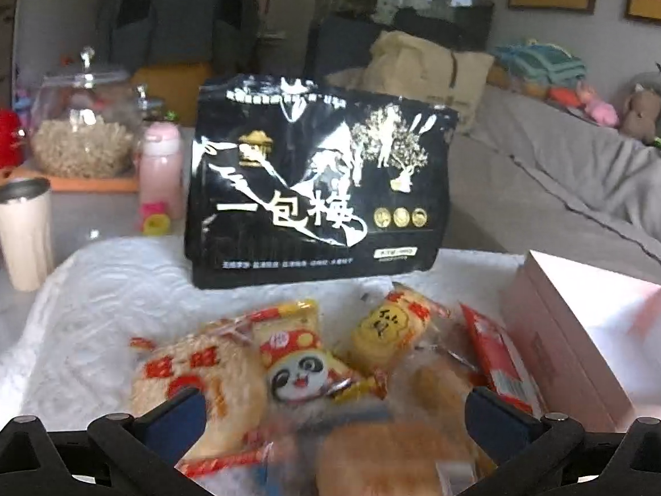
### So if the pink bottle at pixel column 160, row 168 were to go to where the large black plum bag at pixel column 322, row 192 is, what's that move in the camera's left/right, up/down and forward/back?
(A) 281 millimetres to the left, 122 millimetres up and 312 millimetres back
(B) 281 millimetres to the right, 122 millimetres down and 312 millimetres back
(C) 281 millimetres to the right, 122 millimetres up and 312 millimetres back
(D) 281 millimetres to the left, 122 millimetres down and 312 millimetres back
B

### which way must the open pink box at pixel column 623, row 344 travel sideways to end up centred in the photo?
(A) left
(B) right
A

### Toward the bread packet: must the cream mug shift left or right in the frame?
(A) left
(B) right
B

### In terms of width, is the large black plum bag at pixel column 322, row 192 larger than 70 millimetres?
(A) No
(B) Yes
B

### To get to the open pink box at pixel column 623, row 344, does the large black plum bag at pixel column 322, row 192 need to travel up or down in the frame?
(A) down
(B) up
A

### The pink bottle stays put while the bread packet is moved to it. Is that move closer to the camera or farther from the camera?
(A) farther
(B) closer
A

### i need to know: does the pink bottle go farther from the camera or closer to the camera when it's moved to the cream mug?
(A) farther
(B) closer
B

